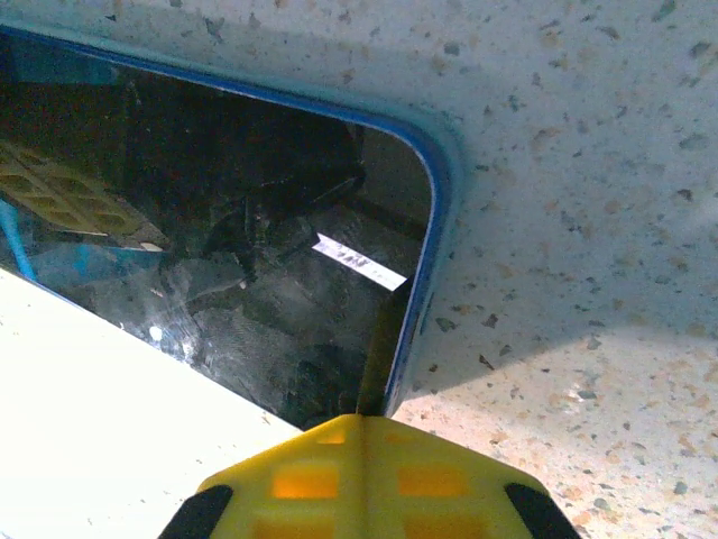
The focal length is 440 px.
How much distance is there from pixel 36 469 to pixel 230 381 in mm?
148

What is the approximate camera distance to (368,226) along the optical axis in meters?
0.09

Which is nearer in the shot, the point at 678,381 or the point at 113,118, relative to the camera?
the point at 678,381

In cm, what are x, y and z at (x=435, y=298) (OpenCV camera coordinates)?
(1.6, 0.5, 9.6)

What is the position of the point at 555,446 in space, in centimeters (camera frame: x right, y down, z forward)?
(4.3, 3.8, 9.6)

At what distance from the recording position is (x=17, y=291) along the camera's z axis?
159 mm

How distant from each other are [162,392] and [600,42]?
0.15m

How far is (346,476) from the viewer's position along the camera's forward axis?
66 millimetres

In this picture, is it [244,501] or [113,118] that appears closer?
[244,501]

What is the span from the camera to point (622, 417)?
0.09 metres

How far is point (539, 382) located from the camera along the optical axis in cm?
9.3

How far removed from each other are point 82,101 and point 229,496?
0.10m

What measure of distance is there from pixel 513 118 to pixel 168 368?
0.12 metres

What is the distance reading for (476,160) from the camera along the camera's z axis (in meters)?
0.08

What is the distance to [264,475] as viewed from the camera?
0.07 metres

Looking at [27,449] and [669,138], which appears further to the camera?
[27,449]

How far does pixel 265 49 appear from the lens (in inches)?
3.62
